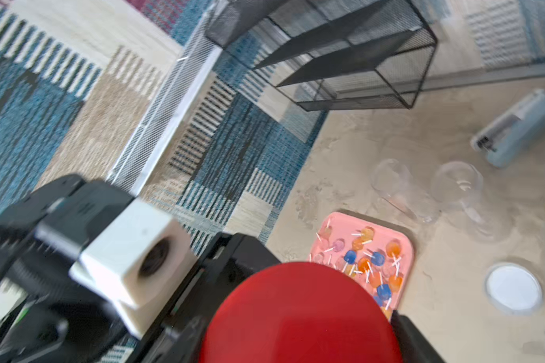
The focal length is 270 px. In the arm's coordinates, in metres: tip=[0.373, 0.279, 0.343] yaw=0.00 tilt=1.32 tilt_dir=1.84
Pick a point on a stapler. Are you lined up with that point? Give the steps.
Stapler: at (534, 113)
Where the gripper would land if it went straight down: (301, 335)
Error right in the image ≈ 0.148 m
Error up in the image ≈ 0.278 m
Image right, in the arm's axes = (cos(yaw), sin(yaw)) = (cos(0.00), sin(0.00)) = (1.000, 0.000)
Image up, in the arm's axes = (-sin(yaw), cos(yaw)) = (0.000, 1.000)
Move = error right × image right + error up × image up = 0.148 × (1.000, 0.000) + 0.278 × (0.000, 1.000) = (0.148, 0.278) m
Goal = tip + move = (0.373, 0.279) + (0.148, 0.278) = (0.521, 0.557) m
Length of the move = √(0.148² + 0.278²) = 0.315 m
Lined up (within 0.02 m)? 0.315 ≥ 0.02, so no
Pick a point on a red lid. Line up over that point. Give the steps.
Red lid: at (300, 358)
Where the gripper would land if it went straight down: (301, 335)
Error right in the image ≈ 0.012 m
Error up in the image ≈ -0.010 m
Image right, in the arm's axes = (cos(yaw), sin(yaw)) = (cos(0.00), sin(0.00)) = (1.000, 0.000)
Image up, in the arm's axes = (-sin(yaw), cos(yaw)) = (0.000, 1.000)
Move = error right × image right + error up × image up = 0.012 × (1.000, 0.000) + (-0.010) × (0.000, 1.000) = (0.012, -0.010) m
Goal = tip + move = (0.373, 0.279) + (0.012, -0.010) = (0.385, 0.269) m
Length of the move = √(0.012² + (-0.010)²) = 0.016 m
Already lined up (within 0.02 m)? 0.016 < 0.02, so yes
